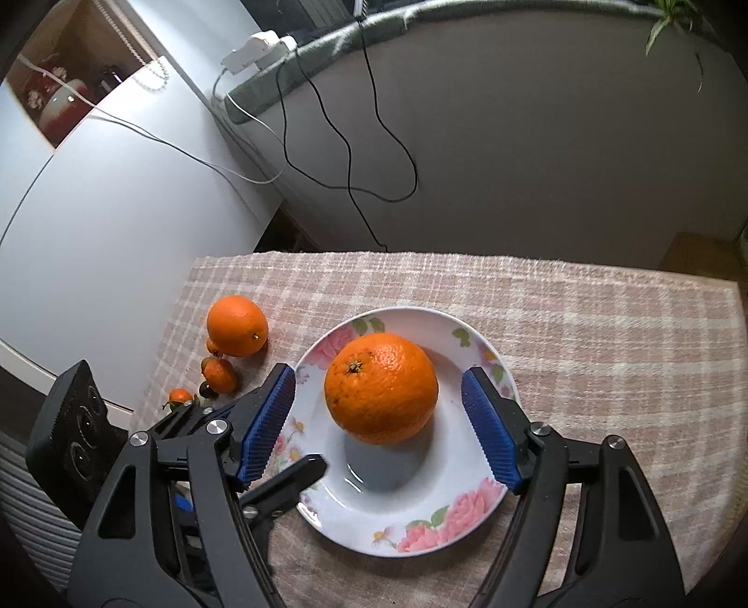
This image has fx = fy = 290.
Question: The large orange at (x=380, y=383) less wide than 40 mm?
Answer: No

